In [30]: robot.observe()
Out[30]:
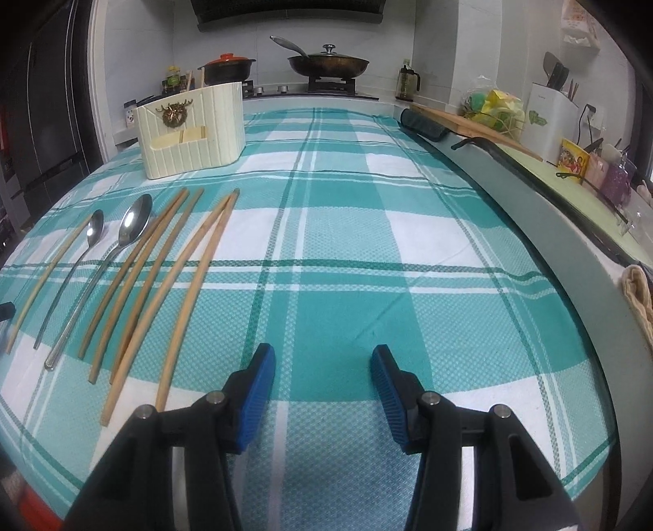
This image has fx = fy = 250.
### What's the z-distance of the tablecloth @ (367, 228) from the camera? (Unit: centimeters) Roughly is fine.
It's 20cm away.

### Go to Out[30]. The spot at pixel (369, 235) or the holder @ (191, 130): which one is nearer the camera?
The spot at pixel (369, 235) is in front.

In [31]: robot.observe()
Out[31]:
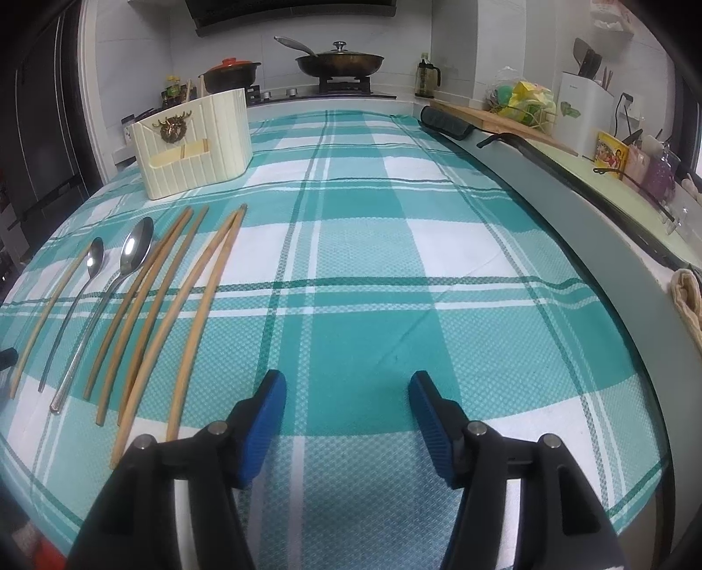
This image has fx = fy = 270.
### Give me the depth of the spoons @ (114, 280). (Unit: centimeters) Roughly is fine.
Approximately 17cm.

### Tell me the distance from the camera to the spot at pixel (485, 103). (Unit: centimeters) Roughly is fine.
Roughly 61cm.

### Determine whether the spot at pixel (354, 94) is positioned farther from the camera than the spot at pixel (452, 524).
Yes.

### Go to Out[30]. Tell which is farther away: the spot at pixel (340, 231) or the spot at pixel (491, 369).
It would be the spot at pixel (340, 231).

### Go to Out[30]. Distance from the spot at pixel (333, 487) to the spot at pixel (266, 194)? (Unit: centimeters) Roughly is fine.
Around 25cm.

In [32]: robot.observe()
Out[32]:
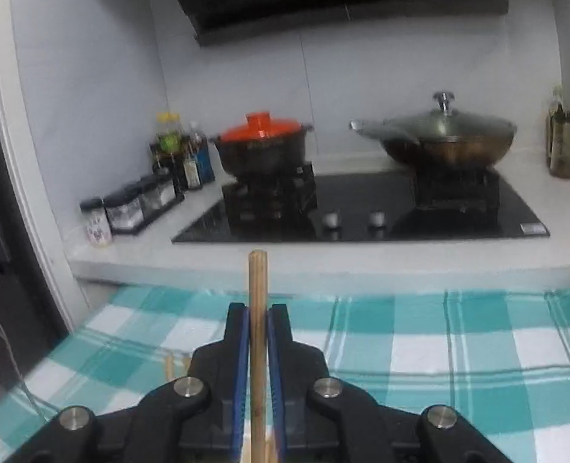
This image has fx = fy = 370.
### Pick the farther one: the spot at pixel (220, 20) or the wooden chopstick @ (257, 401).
It's the spot at pixel (220, 20).

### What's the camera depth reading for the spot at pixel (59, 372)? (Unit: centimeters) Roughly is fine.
Maybe 47cm.

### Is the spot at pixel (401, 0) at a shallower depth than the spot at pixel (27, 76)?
No.

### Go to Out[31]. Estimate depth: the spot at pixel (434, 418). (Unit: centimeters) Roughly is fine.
The spot at pixel (434, 418) sits about 8cm away.

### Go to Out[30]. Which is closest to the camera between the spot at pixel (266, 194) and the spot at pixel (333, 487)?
It's the spot at pixel (333, 487).

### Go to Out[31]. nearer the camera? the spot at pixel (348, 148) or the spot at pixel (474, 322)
I'd say the spot at pixel (474, 322).

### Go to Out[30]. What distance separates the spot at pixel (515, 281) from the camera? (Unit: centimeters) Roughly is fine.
The depth is 16cm.

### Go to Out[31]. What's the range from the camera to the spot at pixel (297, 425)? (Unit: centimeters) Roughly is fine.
Around 11cm.

